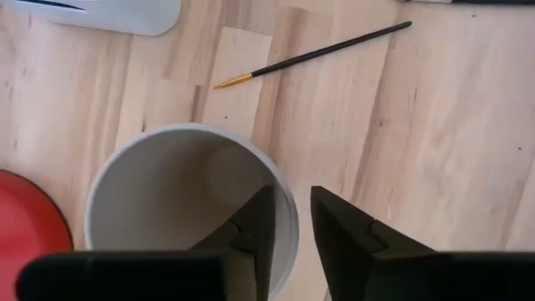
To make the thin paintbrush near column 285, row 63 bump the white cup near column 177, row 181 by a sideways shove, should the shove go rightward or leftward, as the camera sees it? Leftward.
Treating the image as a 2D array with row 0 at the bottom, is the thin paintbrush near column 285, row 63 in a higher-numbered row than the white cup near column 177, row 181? Yes.
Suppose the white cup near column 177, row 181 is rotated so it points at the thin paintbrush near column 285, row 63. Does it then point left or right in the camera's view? Right.
